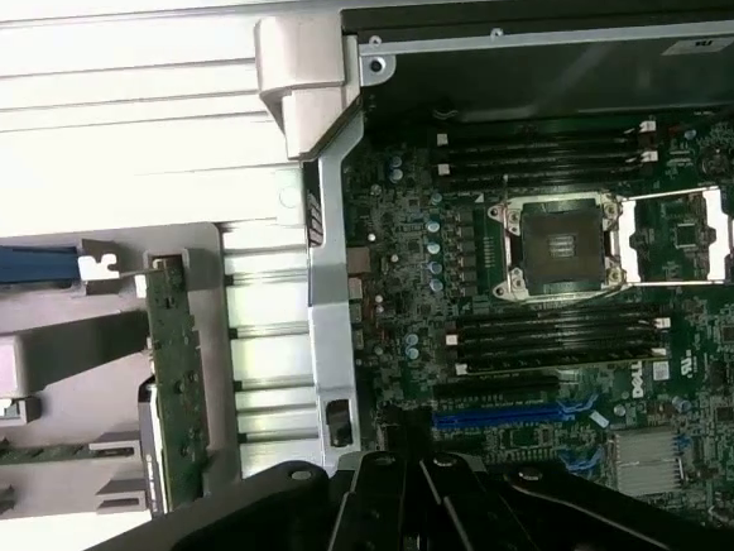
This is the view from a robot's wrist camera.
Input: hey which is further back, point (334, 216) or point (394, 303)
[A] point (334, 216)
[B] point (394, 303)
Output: [B] point (394, 303)
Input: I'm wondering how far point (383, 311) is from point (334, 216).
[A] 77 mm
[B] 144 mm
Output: [B] 144 mm
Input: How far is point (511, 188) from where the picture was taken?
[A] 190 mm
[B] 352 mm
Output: [B] 352 mm
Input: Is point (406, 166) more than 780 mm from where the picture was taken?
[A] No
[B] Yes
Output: [A] No
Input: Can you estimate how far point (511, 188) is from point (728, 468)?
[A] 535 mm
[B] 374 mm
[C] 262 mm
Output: [C] 262 mm
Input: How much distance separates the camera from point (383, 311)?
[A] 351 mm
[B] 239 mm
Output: [A] 351 mm
